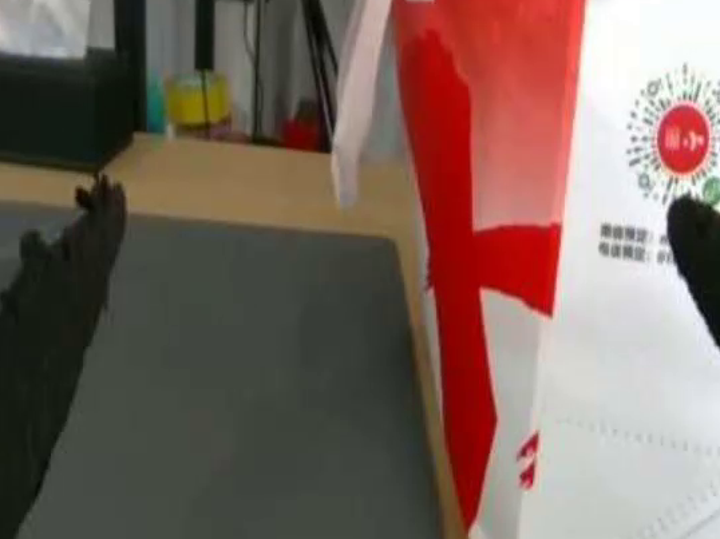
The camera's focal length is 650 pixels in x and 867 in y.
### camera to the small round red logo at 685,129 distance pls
approximately 264 millimeters

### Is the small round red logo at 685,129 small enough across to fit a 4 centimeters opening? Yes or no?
yes

